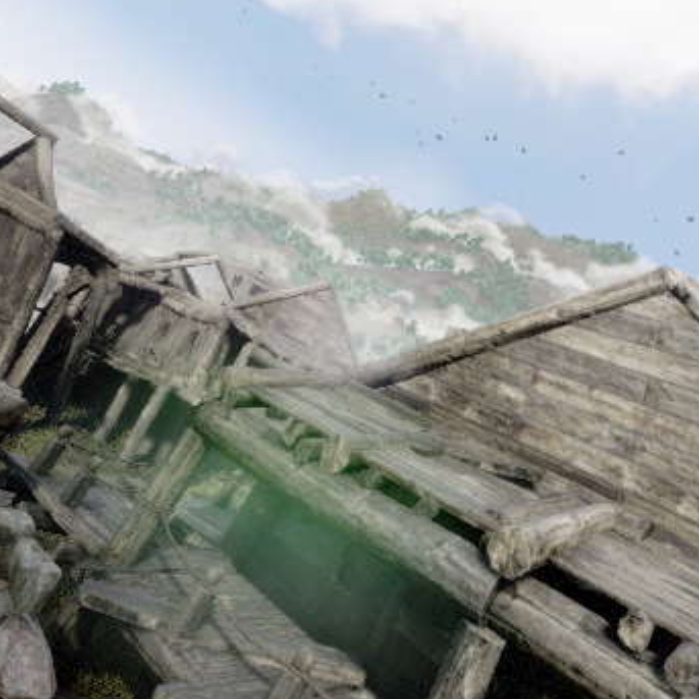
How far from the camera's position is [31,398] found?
78.1ft

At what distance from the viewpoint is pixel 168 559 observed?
940cm

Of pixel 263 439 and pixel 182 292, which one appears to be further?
pixel 182 292

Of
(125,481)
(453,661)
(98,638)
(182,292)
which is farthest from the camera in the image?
(182,292)

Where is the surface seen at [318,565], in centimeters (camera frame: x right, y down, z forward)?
(-38, 288, 950)

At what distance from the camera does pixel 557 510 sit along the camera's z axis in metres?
7.26

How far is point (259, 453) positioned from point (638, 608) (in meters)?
4.29

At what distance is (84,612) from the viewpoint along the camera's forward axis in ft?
28.2

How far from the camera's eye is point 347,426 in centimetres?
833

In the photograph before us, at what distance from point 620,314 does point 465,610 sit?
448cm

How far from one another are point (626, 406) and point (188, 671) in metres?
5.75

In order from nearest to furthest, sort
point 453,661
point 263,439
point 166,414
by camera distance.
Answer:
point 453,661 < point 263,439 < point 166,414

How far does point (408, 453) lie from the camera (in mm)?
7955

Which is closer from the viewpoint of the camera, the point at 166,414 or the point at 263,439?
the point at 263,439

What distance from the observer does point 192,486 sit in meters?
23.4

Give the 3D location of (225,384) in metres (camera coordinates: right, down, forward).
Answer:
(-1.60, 0.40, 8.78)

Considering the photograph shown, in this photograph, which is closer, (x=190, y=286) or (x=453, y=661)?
(x=453, y=661)

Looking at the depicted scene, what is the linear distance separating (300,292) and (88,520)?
18696 mm

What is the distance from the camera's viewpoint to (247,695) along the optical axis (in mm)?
7126

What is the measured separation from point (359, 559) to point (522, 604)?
3727mm

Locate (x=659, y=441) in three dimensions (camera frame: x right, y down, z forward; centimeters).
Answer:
(372, 106, 785)

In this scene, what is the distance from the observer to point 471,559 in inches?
243

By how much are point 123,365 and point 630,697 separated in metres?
20.7
